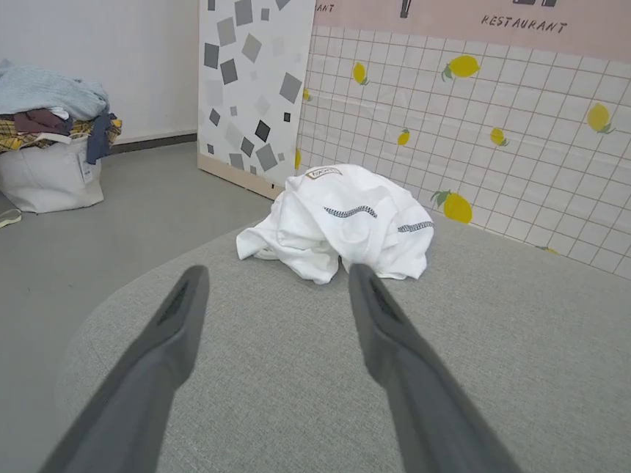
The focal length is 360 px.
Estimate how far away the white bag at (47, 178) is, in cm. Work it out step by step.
True size: about 21.3 cm
Edge pixels: (42, 148), (53, 210)
Apparent size = sqrt((53 - 42)^2 + (210 - 148)^2) = 63 px
Distance = focal length * true size / apparent size = 360 * 21.3 / 63 = 121.7 cm
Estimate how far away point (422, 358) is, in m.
0.076
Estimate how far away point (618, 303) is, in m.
0.370
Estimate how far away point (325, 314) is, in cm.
33.0
